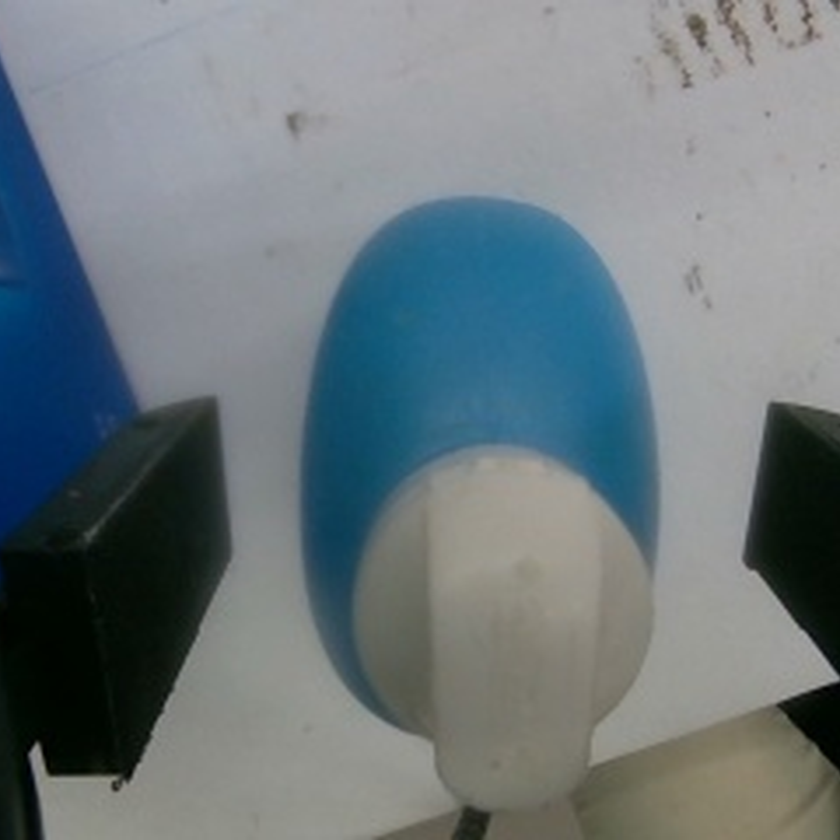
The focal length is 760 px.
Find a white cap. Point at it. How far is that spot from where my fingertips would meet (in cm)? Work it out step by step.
Where the fingertips would meet: pixel (478, 471), depth: about 11.4 cm
White cap: pixel (502, 586), depth: about 7.4 cm
Ahead = object depth - fingertip depth = 7.4 - 11.4 = -4.0 cm
Right of the fingertips: about -0.1 cm
Down from the fingertips: about 0.9 cm
Total distance = sqrt(ahead^2 + right^2 + down^2) = sqrt((-4.0)^2 + (-0.1)^2 + 0.9^2) = 4.1 cm
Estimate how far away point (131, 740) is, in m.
0.079
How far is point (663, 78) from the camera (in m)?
0.250
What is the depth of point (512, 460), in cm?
8.6
